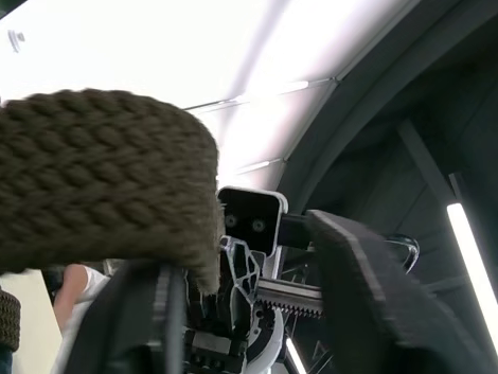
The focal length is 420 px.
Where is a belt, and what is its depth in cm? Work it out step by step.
Pixel: (37, 189)
Opposite edges: (39, 95), (49, 265)
Size in the image = sqrt((49 - 39)^2 + (265 - 95)^2) = 170 px
Real size: about 3.2 cm
Depth = focal length * real size / size in the image = 420 * 3.2 / 170 = 7.9 cm
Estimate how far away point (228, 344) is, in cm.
21.1
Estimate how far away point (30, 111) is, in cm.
7.8
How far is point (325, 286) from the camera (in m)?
0.084
